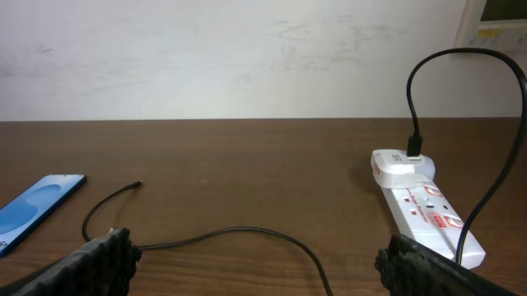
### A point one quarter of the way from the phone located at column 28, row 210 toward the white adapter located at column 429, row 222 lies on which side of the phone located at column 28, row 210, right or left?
right

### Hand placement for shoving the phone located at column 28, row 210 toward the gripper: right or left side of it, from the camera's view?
left

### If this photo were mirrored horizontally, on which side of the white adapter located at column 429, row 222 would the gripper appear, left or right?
right

